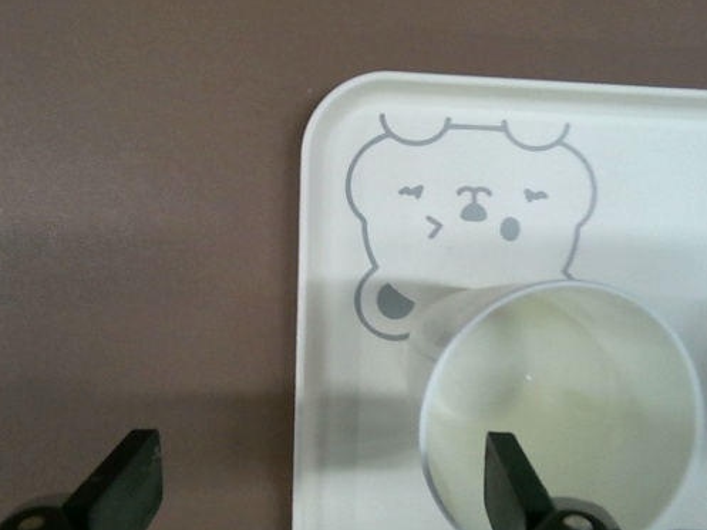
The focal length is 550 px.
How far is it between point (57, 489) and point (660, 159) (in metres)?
0.28

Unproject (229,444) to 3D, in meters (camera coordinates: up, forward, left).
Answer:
(-0.071, 0.221, 0.049)

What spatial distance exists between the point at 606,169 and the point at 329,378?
143 millimetres

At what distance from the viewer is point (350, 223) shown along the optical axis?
0.716ft

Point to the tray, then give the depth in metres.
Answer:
(325,333), 0.219 metres

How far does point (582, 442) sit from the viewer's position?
20.3cm

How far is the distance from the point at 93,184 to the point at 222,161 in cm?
5.1

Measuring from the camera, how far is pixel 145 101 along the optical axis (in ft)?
0.70

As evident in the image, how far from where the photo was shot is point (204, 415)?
0.22 metres

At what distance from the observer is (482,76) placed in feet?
0.73

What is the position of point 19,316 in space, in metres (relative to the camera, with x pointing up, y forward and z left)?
(-0.020, 0.214, 0.130)

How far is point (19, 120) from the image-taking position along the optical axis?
0.21m

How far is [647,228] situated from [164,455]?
219mm

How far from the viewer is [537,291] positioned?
200mm

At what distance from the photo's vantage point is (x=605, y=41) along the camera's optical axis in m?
0.23
